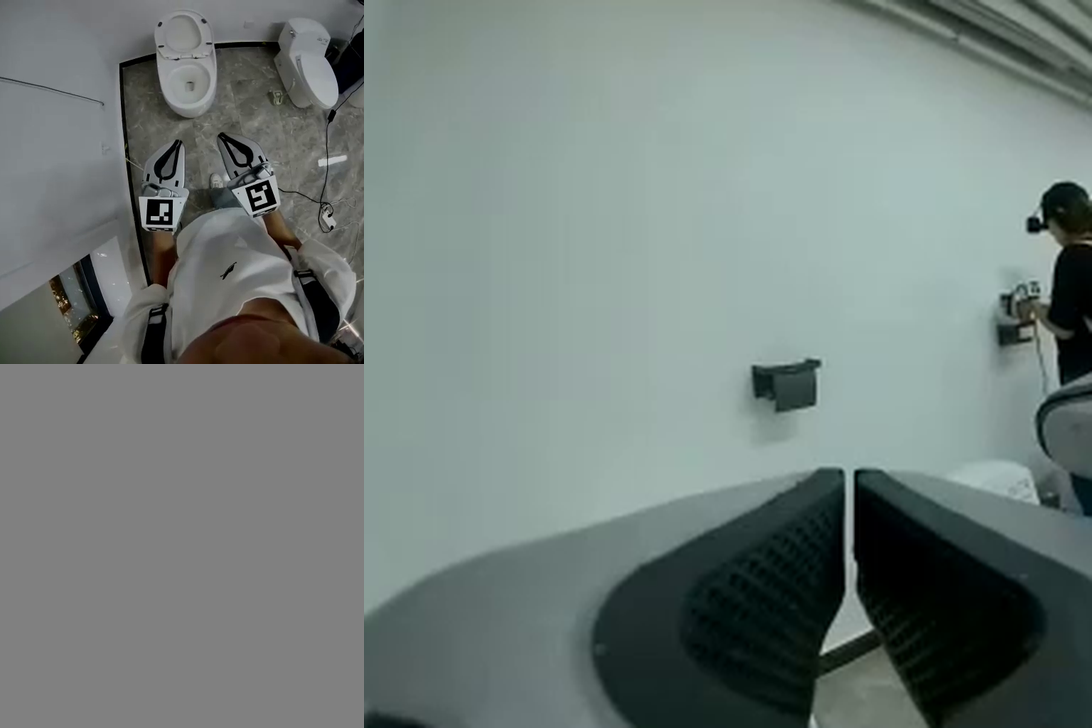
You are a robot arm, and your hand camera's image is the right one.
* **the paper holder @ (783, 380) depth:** 120.7 centimeters.
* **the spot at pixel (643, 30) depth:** 110.3 centimeters.
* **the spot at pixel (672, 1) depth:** 111.8 centimeters.
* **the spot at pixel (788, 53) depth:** 125.6 centimeters.
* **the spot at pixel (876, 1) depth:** 125.9 centimeters.
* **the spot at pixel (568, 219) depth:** 110.2 centimeters.
